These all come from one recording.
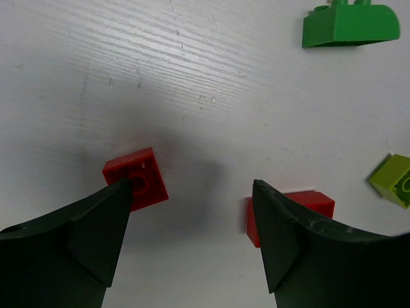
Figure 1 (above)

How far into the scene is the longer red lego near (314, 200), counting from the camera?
7.6 inches
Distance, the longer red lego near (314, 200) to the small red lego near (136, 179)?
5.3 inches
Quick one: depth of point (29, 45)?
5.6 inches
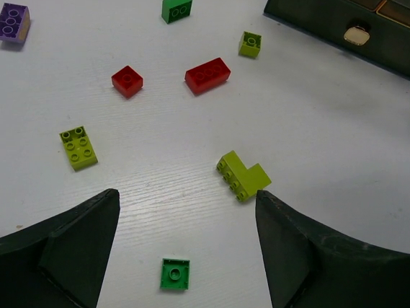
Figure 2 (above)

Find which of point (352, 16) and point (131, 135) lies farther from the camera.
point (352, 16)
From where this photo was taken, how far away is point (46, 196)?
13.3 inches
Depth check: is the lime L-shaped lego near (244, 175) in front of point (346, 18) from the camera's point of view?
yes
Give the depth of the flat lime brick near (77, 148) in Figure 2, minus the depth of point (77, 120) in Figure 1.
7.6 inches
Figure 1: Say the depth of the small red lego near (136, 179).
6.1 inches
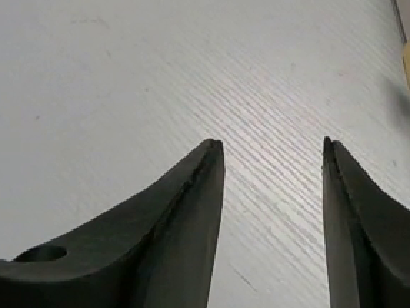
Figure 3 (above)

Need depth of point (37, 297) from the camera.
2.0 inches
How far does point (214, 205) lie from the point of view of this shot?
5.6 inches
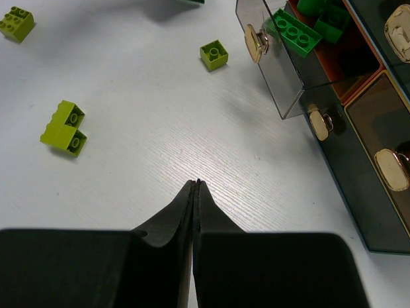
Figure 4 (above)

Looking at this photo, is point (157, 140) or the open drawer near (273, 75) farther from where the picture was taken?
point (157, 140)
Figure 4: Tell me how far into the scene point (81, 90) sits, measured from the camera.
15.4 inches
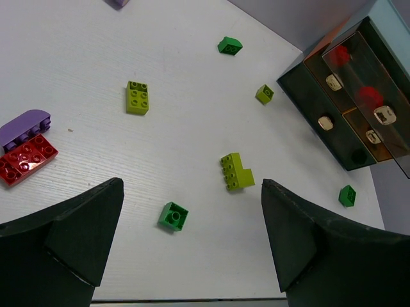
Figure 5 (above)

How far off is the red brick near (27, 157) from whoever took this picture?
11.5 inches
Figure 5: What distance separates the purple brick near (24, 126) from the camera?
11.4 inches
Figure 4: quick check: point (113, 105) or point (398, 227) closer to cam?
point (398, 227)
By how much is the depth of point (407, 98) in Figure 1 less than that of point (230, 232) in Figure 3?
5.8 inches
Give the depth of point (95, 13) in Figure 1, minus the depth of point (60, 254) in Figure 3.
2.5 inches
